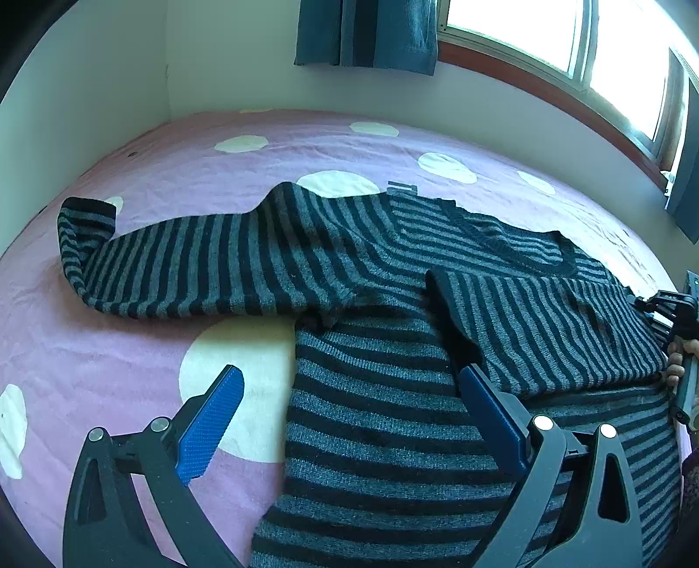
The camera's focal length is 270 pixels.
Along the viewing direction, how far away is the spot at 355,74?
Options: 933 millimetres | 560 millimetres | 337 millimetres | 202 millimetres

560 millimetres

What's the z-distance of the bed near 130,341 from the camera?
Options: 146 millimetres | 510 millimetres | 953 millimetres | 273 millimetres

146 millimetres

how far is it the spot at 375,259 to the bed near 130,341
Options: 938 millimetres | 436 millimetres | 94 millimetres | 203 millimetres

203 millimetres

Would you say the spot at 375,259 lies more than 380 millimetres from where the camera is?
Options: No | Yes

No

Now find how far the spot at 237,165 is from the spot at 356,290.
Options: 303 millimetres | 1153 millimetres | 592 millimetres | 156 millimetres

303 millimetres

Identify the one closer to the camera: the spot at 507,244 or the spot at 356,290.
Options: the spot at 356,290 | the spot at 507,244

the spot at 356,290

distance from camera to the spot at 351,160?
Options: 214 millimetres | 370 millimetres | 124 millimetres

370 millimetres

Is it more than 200 millimetres from the camera to the spot at 237,165?
Options: Yes | No

Yes

